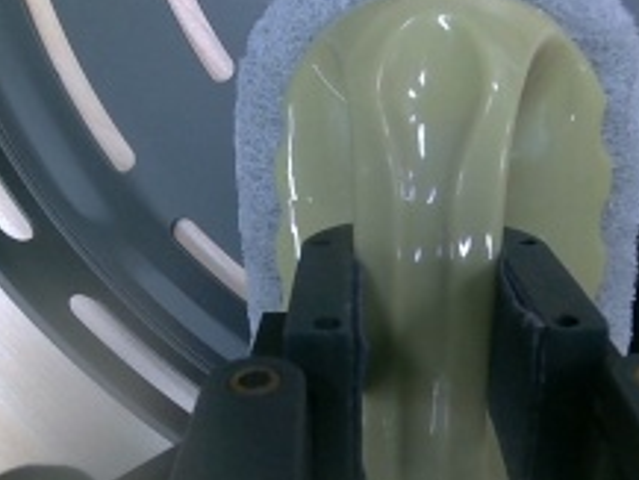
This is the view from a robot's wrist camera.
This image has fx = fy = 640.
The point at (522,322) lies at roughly 78 millimetres from the camera.
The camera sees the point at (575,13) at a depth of 110 millimetres.
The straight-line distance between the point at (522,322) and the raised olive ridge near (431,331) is 16 millimetres.
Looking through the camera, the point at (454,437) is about 93 millimetres away.
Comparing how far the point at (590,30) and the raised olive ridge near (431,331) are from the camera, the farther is the point at (590,30).
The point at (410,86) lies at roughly 92 millimetres from the camera.
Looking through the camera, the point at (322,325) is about 78 millimetres away.
